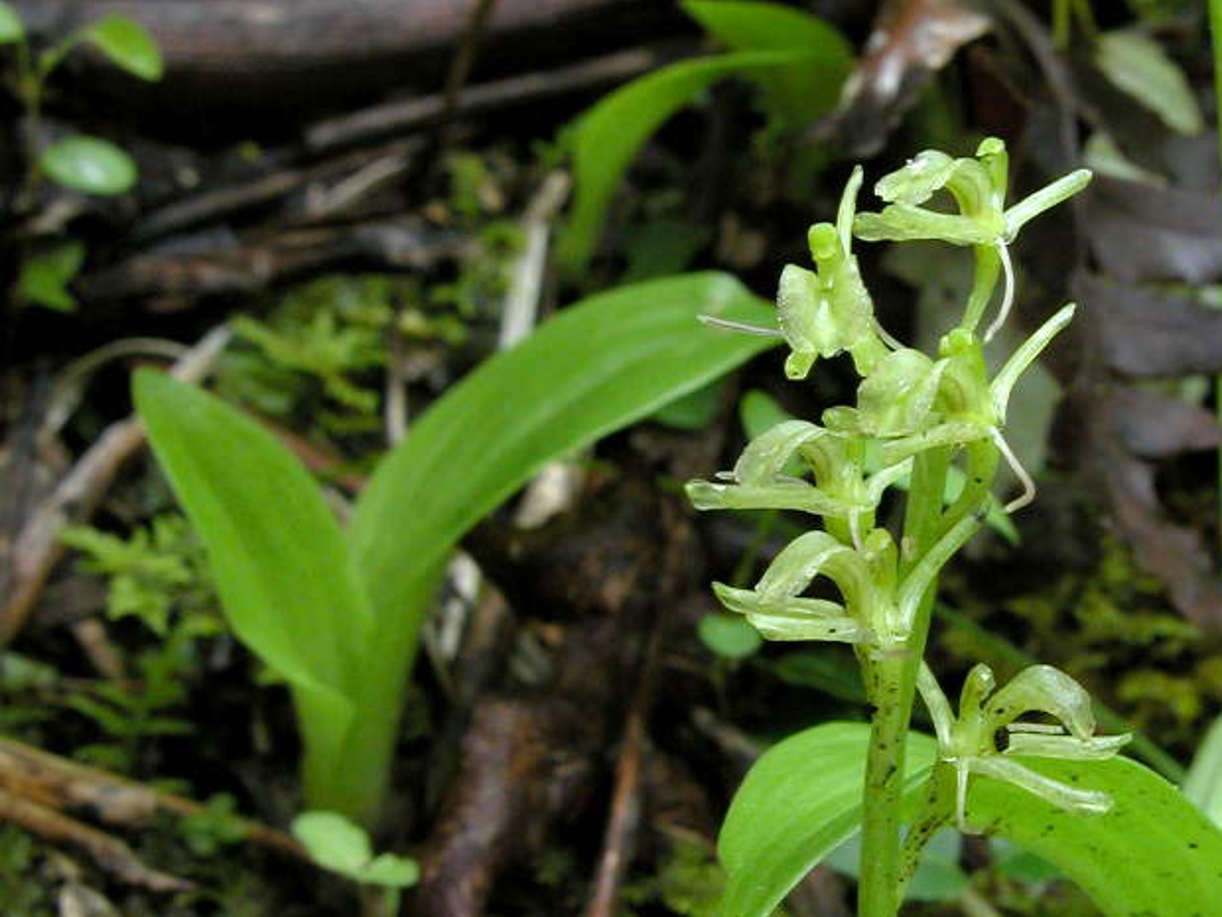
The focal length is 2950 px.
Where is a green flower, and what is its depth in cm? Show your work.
Location: (966, 211)
Edge pixels: (864, 213), (1079, 194)
Apparent span = √((1079 - 864)² + (213 - 194)²) = 216 px
Actual span ≈ 1.3 cm
Depth = focal length · actual span / apparent span = 2950 · 1.3 / 216 = 17.8 cm
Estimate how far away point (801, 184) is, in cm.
32.6
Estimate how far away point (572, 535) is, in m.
0.29
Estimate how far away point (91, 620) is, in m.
0.29
